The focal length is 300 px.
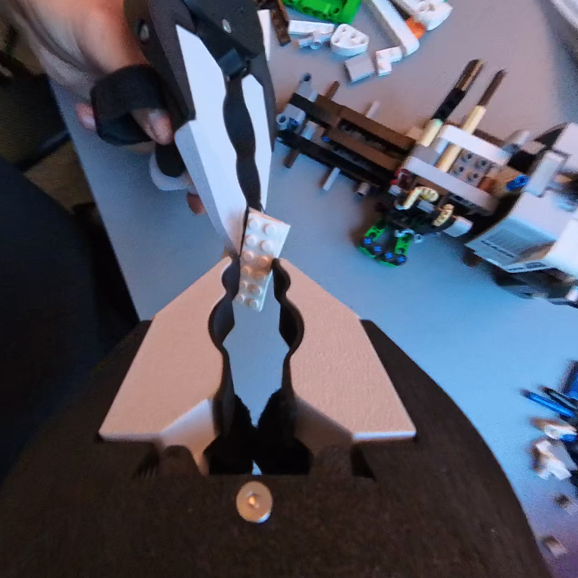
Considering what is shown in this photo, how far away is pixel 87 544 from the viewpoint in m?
0.04

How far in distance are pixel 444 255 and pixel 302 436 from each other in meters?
0.19

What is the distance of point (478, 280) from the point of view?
224 millimetres

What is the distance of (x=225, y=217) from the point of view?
148 millimetres

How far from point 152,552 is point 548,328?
26.1cm

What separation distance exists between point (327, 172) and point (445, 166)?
81 millimetres

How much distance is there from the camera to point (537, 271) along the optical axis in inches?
7.36

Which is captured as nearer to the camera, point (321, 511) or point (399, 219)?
point (321, 511)

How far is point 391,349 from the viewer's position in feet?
0.29

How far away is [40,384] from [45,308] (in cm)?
5.6

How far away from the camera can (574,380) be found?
0.706ft

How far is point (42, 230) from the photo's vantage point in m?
0.23

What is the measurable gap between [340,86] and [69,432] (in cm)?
25.8

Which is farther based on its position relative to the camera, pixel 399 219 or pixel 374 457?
pixel 399 219

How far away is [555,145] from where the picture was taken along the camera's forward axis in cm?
16.1

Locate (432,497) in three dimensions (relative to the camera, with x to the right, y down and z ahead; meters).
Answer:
(0.025, 0.037, 0.056)

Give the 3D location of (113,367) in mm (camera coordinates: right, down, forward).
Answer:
(-46, 20, 74)

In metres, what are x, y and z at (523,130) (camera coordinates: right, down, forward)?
(0.118, -0.081, 0.170)

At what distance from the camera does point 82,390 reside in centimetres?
6.8

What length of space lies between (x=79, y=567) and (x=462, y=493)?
0.06 meters
